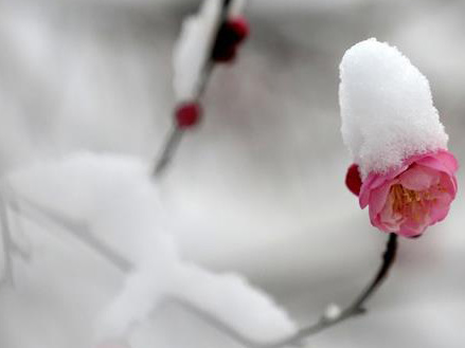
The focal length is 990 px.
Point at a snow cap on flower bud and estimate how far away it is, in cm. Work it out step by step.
Pixel: (394, 141)
Edge pixels: (369, 39), (419, 234)
Size in the image = √((419 - 369)² + (234 - 39)²) = 201 px
True size ≈ 4.1 cm
Distance from the camera = focal length × true size / size in the image = 990 × 4.1 / 201 = 20.2 cm
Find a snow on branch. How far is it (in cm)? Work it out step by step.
Pixel: (143, 245)
Edge pixels: (37, 163), (270, 341)
Size in the image = √((270 - 37)² + (341 - 163)²) = 293 px
True size ≈ 7.4 cm
Distance from the camera = focal length × true size / size in the image = 990 × 7.4 / 293 = 25.0 cm
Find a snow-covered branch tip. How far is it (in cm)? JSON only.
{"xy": [206, 47], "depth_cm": 27.0}
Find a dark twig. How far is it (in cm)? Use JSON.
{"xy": [222, 328], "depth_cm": 23.9}
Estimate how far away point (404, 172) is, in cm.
20.3
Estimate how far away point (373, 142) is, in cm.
20.5
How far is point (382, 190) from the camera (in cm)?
20.3
